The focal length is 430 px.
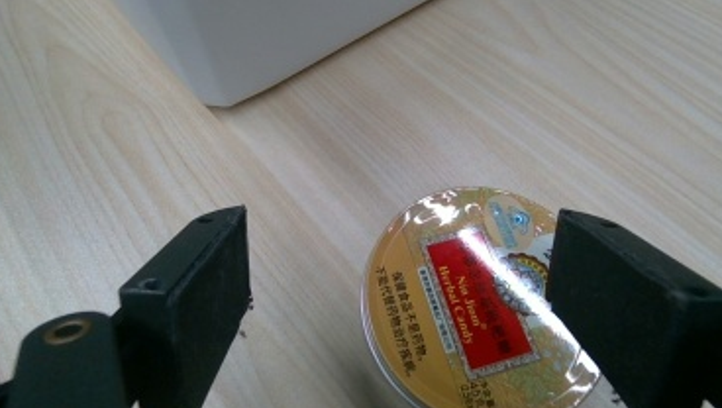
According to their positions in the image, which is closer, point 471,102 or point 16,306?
point 16,306

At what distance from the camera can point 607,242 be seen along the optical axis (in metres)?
0.079

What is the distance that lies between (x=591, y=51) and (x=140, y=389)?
0.725ft

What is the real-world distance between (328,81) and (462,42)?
0.067m

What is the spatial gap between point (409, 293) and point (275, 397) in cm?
5.3

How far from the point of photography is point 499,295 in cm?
12.5

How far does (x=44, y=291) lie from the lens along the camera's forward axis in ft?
0.471

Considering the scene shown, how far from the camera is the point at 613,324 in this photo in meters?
0.077

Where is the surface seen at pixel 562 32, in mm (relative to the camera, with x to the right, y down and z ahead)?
(97, -83, 206)

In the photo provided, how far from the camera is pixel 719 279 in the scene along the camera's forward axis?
154mm

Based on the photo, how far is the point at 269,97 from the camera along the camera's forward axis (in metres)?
0.183

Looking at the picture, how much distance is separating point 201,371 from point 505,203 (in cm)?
10.3

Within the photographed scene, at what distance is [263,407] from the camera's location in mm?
130

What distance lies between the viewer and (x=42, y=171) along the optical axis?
16.3cm

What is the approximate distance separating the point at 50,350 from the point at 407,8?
0.627 feet

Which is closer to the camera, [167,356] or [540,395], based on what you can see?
[167,356]

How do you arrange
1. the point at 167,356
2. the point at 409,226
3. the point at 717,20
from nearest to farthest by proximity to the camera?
the point at 167,356
the point at 409,226
the point at 717,20

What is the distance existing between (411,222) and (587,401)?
79 millimetres

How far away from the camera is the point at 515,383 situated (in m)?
0.115

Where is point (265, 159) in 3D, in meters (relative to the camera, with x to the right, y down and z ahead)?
(-0.038, -0.018, 0.169)

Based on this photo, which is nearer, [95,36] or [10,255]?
[10,255]

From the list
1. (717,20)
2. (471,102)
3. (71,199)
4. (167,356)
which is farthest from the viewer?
(717,20)

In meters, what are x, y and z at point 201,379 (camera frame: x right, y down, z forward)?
(-0.028, 0.030, 0.073)
